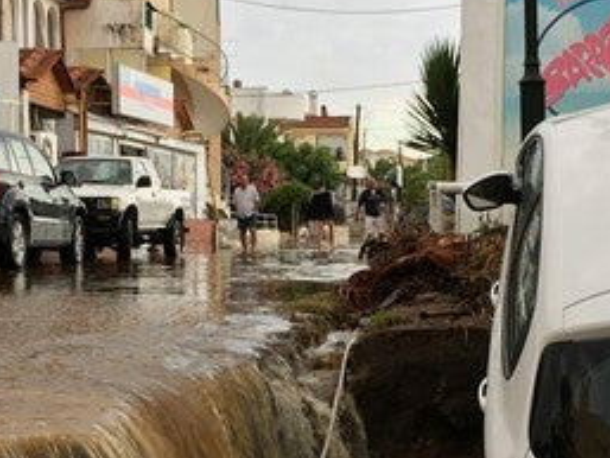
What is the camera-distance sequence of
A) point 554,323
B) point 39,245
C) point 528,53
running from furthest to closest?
point 39,245 → point 528,53 → point 554,323

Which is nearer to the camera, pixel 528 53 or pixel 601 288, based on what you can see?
pixel 601 288

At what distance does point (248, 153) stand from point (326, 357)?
71.4 metres

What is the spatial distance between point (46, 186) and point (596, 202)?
14162 millimetres

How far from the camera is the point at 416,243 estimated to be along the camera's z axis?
12.1 m

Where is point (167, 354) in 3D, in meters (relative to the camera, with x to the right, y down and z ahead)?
(-0.78, 0.71, 7.99)

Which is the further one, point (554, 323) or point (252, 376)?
point (252, 376)

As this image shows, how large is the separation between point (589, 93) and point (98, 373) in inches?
376

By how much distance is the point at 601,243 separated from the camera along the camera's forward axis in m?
4.98

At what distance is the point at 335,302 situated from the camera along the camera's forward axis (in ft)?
39.6

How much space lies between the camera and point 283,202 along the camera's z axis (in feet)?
185

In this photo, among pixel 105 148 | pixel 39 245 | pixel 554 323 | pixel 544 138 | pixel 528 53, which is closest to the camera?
pixel 554 323

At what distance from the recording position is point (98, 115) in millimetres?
40727

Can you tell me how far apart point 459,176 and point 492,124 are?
877mm

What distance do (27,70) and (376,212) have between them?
10085mm

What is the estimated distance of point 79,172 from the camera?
2366cm

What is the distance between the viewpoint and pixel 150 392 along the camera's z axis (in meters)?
6.50

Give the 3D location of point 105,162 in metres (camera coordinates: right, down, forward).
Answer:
(-3.28, -1.09, 23.63)

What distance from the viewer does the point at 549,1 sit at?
15590 millimetres

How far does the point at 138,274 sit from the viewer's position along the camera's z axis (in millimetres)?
17955

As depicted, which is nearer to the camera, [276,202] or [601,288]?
[601,288]

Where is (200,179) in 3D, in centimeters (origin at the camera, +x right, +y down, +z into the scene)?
(-383, -182, 5247)

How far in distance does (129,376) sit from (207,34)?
2359 inches
